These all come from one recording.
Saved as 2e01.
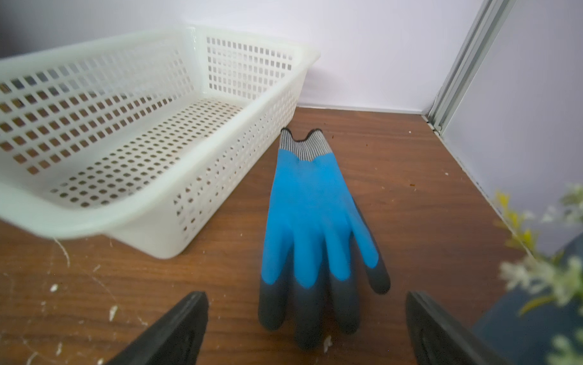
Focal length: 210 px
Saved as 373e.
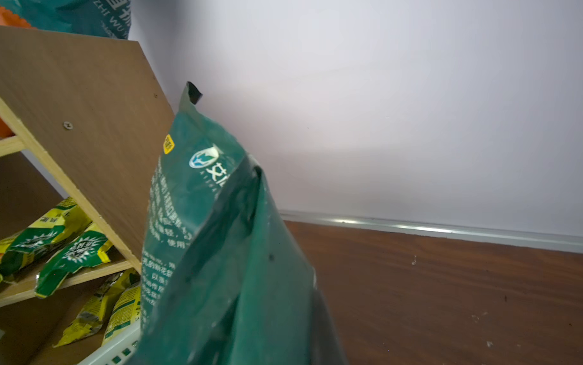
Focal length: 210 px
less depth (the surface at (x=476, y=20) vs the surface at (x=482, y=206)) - the surface at (x=476, y=20)
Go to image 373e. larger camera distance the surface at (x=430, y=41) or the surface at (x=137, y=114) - the surface at (x=137, y=114)
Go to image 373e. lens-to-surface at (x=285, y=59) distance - 351 mm
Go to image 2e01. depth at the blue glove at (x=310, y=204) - 216 mm
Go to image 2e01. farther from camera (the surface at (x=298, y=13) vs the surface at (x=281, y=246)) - the surface at (x=298, y=13)
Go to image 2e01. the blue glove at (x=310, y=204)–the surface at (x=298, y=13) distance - 314 mm
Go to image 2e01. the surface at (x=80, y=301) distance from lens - 171 mm
